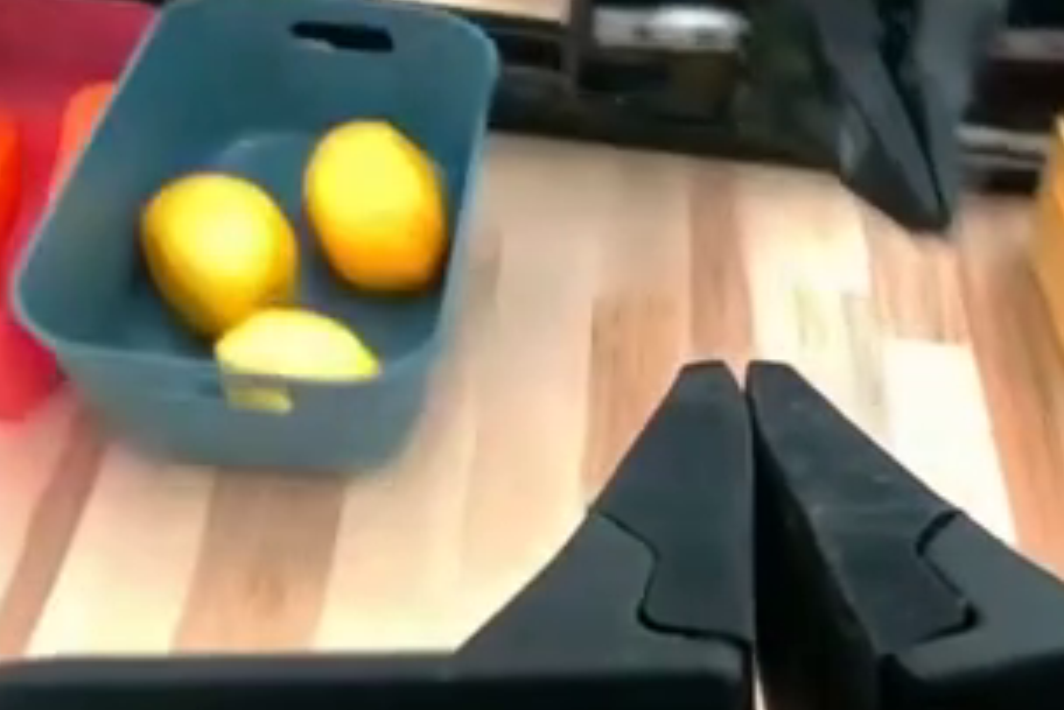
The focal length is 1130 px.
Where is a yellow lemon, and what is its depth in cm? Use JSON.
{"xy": [292, 344], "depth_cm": 39.1}
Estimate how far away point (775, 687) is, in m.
0.084
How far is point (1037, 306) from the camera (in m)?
0.548
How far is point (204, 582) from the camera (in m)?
0.393
